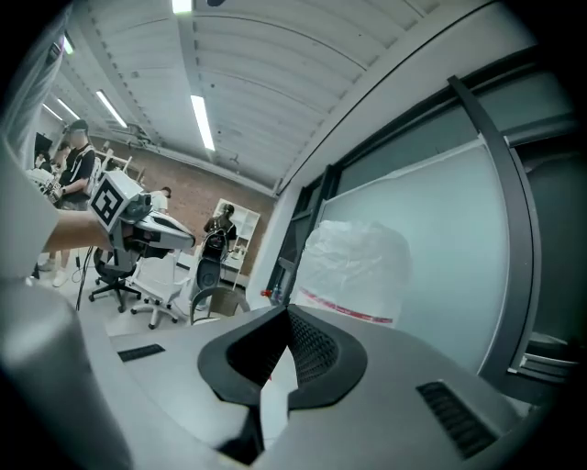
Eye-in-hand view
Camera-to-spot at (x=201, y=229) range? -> Its depth is about 3.0 m.
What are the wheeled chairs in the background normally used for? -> Sitting on
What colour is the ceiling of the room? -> The ceiling is white.
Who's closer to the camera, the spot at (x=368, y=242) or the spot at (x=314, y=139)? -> The spot at (x=368, y=242) sits closer.
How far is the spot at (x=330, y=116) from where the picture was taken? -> It's about 1.3 m away.
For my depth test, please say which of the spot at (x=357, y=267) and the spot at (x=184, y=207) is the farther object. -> The spot at (x=184, y=207), by depth.
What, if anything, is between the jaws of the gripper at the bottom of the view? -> A thin white object
